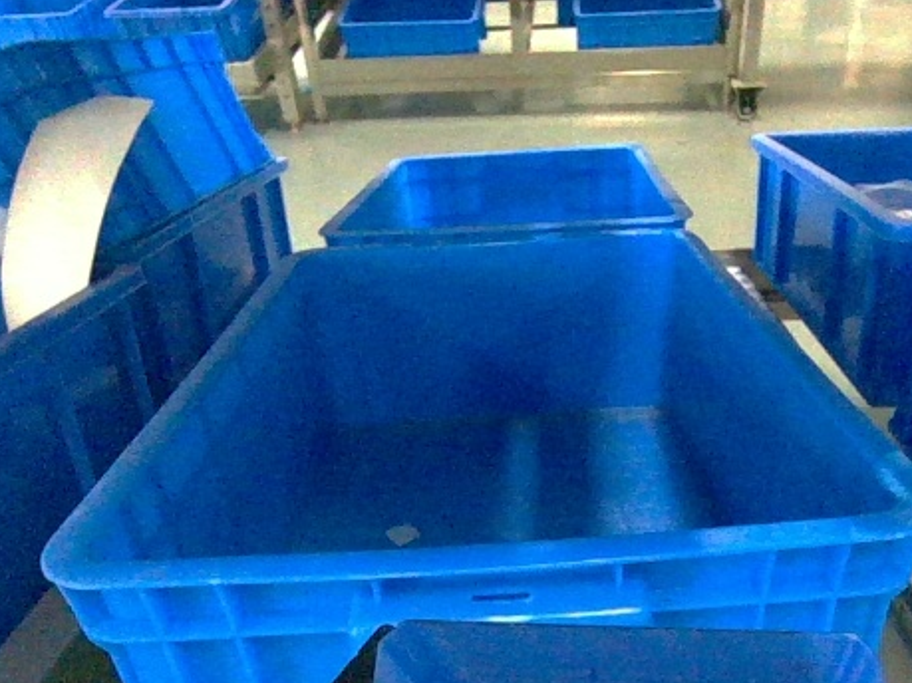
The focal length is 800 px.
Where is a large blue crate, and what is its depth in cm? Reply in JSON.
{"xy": [541, 408], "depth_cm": 71.0}
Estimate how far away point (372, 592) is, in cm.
27.3
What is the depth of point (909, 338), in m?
0.639
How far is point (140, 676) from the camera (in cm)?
30.0
